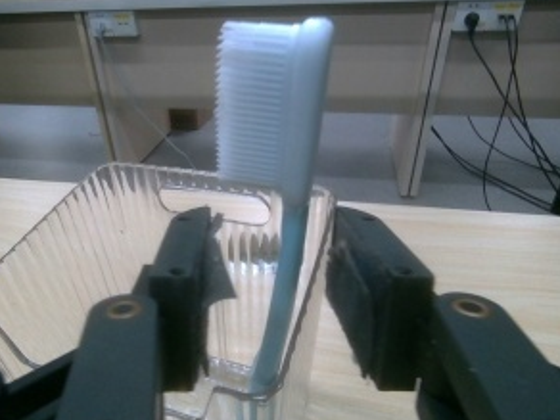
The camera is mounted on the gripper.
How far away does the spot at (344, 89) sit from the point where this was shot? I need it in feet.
around 5 ft

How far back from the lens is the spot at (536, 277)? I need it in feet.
around 1 ft

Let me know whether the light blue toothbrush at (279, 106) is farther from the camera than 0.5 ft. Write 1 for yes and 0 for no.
0

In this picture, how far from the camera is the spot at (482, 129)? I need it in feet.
around 7 ft

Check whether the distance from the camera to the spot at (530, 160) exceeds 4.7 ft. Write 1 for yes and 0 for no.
1

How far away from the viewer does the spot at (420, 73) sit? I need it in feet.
around 5 ft

